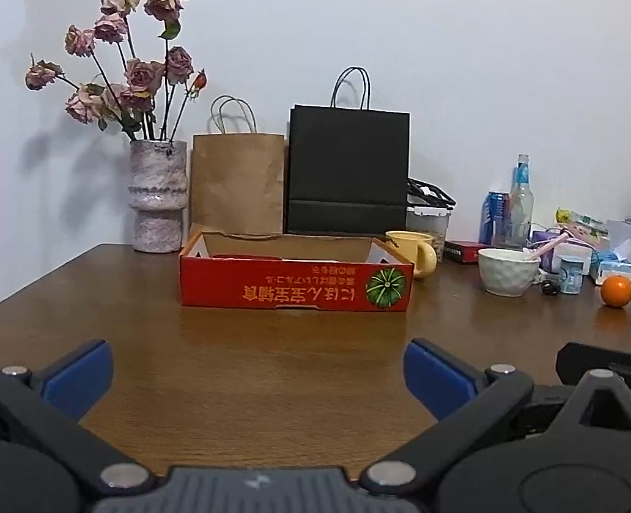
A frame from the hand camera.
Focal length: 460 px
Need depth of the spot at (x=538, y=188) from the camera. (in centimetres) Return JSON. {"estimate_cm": 110.5}
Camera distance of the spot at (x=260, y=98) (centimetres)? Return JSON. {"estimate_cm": 98.5}
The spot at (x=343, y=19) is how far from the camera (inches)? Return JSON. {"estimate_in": 38.0}
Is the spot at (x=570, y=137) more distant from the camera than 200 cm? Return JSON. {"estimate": false}
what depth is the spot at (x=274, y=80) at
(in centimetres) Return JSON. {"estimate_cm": 97.9}
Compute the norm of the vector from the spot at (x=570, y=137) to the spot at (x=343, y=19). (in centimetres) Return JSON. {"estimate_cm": 68.7}
